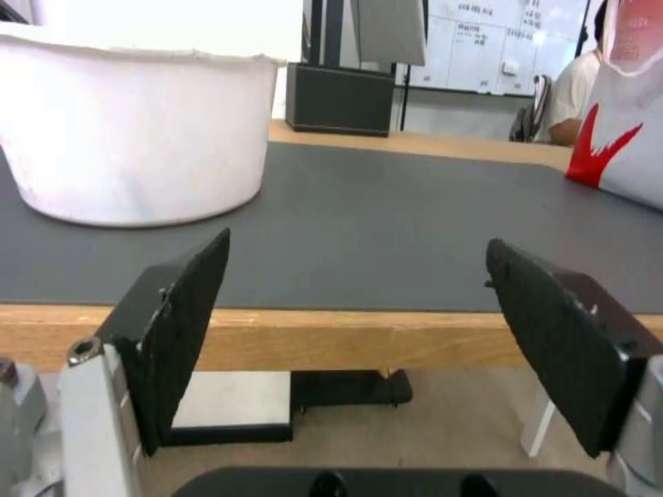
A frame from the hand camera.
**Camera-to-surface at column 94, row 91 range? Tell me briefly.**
Maybe 207 mm.

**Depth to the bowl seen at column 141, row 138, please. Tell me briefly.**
I'd say 225 mm.

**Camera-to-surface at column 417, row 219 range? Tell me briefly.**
Roughly 334 mm.

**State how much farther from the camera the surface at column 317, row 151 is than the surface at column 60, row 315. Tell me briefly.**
Around 346 mm, I think.

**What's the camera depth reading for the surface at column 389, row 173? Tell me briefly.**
461 mm from the camera.

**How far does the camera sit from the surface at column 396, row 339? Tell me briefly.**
Somewhere near 215 mm.

